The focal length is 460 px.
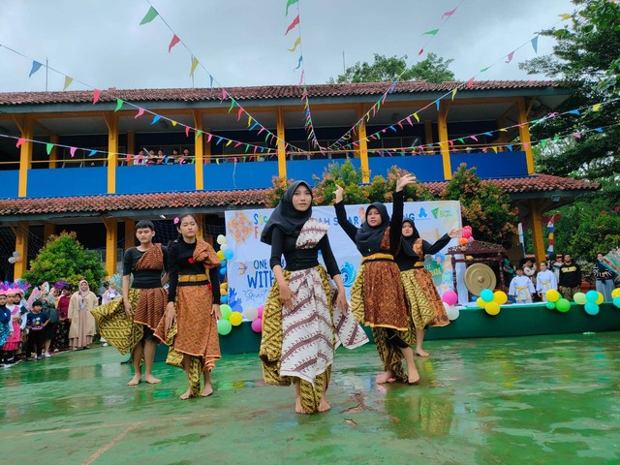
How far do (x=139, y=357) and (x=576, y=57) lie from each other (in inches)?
610

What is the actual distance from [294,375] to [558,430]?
1456mm

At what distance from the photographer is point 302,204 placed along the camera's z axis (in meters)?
3.15

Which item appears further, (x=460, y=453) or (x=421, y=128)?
(x=421, y=128)

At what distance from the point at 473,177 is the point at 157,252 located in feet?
29.4

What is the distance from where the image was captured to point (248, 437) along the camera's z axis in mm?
2445

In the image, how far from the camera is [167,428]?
2707mm

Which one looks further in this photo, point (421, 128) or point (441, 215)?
point (421, 128)

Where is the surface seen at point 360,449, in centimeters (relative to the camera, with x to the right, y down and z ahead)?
(24, 102, 216)

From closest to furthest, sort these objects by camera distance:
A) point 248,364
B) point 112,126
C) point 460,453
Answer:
point 460,453 < point 248,364 < point 112,126

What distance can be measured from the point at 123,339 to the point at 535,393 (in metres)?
3.67

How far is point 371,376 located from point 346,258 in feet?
13.0

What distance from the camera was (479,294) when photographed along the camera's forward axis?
8219 millimetres

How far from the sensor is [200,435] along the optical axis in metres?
2.53

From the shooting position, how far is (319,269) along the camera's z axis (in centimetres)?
318

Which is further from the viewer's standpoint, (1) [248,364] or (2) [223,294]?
(2) [223,294]

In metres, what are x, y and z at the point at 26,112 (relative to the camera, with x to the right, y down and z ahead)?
(-7.95, -3.36, 12.93)

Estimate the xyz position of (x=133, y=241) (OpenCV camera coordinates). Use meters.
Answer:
(-5.18, 0.27, 13.50)

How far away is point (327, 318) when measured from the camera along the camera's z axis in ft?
10.2

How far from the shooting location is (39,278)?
34.8 feet

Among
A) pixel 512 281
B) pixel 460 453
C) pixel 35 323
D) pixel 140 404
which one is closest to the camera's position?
pixel 460 453

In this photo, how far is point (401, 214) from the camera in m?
3.64

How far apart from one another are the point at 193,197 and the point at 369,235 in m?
9.63
